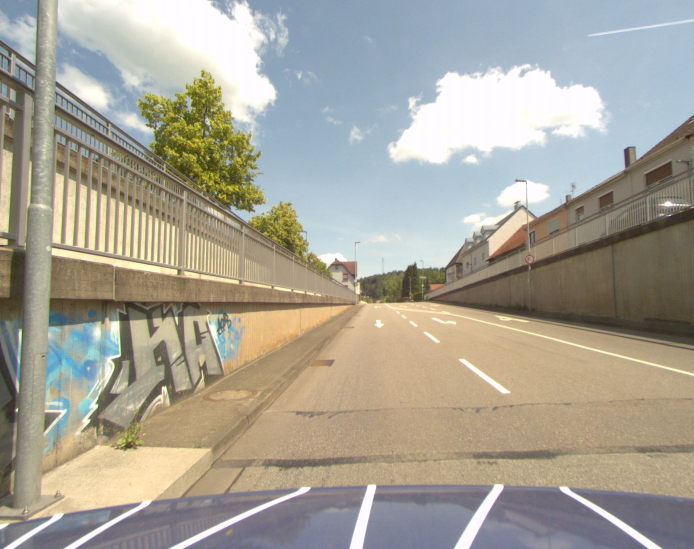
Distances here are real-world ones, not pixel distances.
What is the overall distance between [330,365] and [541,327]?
32.6ft

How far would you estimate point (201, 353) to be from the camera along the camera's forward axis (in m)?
5.81

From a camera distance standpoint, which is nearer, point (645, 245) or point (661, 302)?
point (661, 302)

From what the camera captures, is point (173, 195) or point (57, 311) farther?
point (173, 195)

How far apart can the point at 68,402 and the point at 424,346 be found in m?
9.50

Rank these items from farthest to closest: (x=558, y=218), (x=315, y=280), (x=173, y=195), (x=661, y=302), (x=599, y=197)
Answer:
(x=558, y=218)
(x=599, y=197)
(x=315, y=280)
(x=661, y=302)
(x=173, y=195)

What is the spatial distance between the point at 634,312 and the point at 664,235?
10.1ft

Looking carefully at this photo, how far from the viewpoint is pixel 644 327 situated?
12244 millimetres

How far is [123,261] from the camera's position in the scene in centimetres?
425

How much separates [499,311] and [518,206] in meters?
32.9

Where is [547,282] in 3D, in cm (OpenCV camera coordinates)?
(1162, 46, 2088)

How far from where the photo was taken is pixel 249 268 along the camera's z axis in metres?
8.33

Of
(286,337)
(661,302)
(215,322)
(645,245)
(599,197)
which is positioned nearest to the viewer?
(215,322)

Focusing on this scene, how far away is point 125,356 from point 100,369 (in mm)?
386

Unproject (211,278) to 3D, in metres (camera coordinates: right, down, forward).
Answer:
(-2.24, 0.09, 6.51)

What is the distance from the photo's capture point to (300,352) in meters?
10.4

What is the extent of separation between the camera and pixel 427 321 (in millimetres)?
20507

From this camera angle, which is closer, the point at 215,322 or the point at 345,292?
the point at 215,322

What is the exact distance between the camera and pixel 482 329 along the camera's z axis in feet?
49.7

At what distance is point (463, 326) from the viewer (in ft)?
54.1

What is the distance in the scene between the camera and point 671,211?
39.6ft

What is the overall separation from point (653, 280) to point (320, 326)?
44.2 feet

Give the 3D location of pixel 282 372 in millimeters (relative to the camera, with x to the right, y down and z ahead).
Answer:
(-1301, 2018, 7738)
